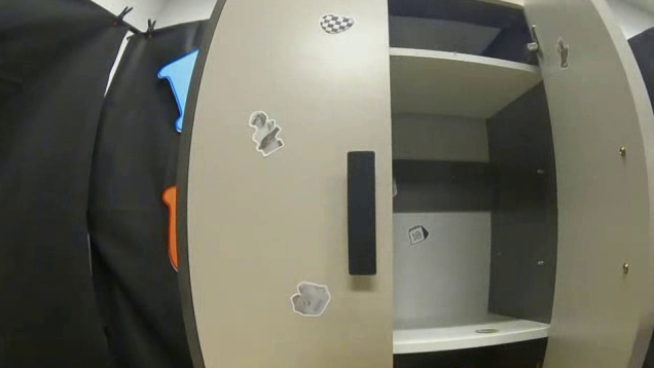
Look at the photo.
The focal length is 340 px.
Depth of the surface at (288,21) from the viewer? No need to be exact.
approximately 41 centimeters

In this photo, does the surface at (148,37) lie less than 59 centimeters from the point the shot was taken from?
no

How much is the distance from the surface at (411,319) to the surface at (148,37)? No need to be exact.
approximately 129 centimeters

